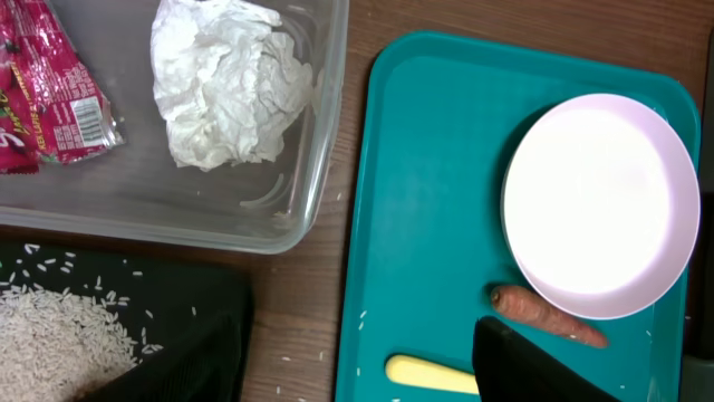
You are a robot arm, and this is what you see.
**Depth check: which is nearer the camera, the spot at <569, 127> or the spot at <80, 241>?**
the spot at <80, 241>

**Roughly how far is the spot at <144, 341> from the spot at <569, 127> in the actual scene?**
37.7cm

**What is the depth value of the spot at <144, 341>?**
26.0cm

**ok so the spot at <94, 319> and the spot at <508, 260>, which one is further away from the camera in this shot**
the spot at <508, 260>

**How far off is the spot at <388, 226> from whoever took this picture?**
29.0cm

